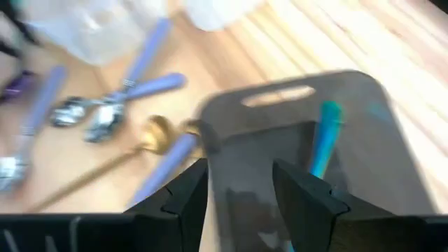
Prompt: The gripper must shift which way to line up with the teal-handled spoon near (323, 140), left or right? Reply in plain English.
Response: With the gripper as reference, the teal-handled spoon near (323, 140) sits to the right.

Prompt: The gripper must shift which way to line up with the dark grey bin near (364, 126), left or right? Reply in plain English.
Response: With the gripper as reference, the dark grey bin near (364, 126) sits to the right.

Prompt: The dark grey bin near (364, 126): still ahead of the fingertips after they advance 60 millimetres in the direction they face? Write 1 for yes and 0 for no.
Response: 1

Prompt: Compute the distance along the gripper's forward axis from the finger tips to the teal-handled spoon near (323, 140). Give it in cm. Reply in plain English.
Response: The remaining forward travel before the fingers are even with the teal-handled spoon near (323, 140) is 11.9 centimetres.

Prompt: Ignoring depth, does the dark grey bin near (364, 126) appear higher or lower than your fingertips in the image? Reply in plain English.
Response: In the image, the dark grey bin near (364, 126) appears higher than the fingertips.

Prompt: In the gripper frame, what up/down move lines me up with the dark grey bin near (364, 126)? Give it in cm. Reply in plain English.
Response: The TCP, moving up or down in the gripper frame to center on the dark grey bin near (364, 126), needs to go 2.9 centimetres down.

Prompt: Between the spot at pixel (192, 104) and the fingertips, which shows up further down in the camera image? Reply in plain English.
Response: The fingertips are further down in the camera image.

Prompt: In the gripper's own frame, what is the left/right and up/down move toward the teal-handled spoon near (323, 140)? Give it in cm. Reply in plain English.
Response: The alignment correction needed for the teal-handled spoon near (323, 140) in the gripper's frame is 9.5 centimetres right and 3.9 centimetres down.

